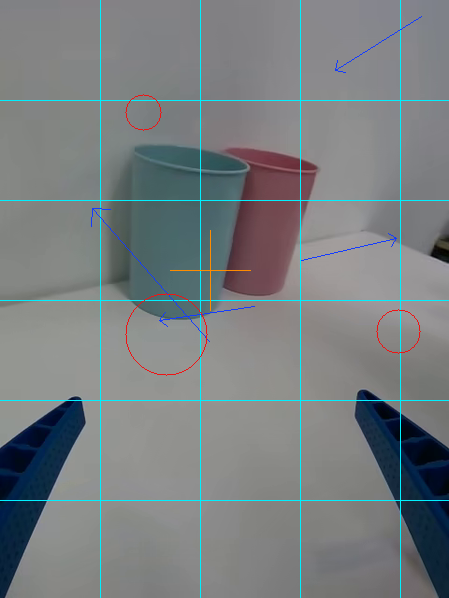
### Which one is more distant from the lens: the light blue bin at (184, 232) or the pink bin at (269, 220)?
pink bin

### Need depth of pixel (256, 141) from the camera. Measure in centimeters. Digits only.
67.7

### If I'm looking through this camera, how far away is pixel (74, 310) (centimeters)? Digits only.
53.4

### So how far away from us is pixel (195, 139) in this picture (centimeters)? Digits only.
59.4

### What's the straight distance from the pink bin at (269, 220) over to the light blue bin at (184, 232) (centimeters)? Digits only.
16.7

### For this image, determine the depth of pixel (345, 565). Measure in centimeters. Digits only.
29.3

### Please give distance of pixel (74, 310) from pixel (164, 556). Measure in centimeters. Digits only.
35.7

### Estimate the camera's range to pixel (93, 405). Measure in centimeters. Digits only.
39.1

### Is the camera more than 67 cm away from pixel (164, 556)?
no

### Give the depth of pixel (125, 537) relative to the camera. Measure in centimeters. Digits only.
28.6

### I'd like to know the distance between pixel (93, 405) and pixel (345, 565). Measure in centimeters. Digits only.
27.6

